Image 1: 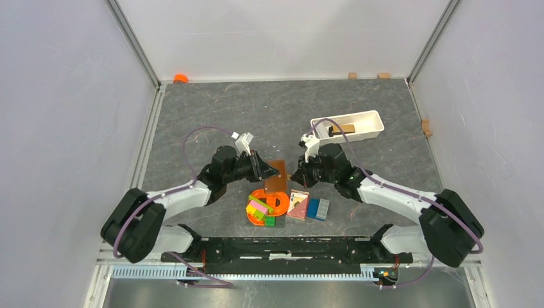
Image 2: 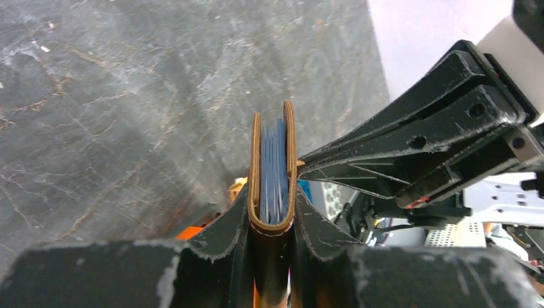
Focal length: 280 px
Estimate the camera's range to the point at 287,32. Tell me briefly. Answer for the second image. Somewhere near 0.352 metres.
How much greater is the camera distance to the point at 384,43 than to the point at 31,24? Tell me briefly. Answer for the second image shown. By about 0.487 metres.
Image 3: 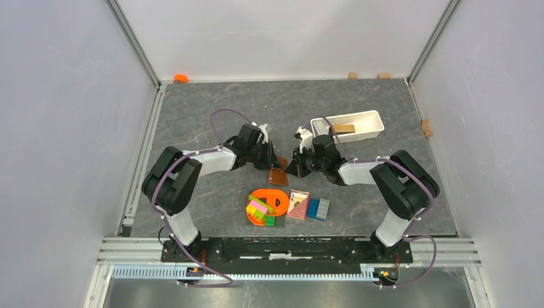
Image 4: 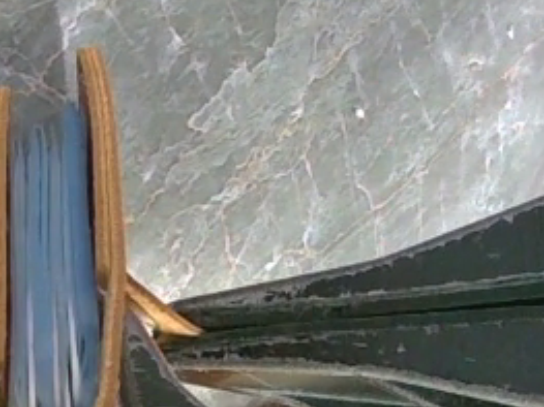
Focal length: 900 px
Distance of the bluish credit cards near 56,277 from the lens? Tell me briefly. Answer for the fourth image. I'd say 0.101 metres.
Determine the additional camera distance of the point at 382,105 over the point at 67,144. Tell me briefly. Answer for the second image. Around 0.460 metres, I think.
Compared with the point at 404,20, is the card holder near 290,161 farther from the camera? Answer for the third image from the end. No
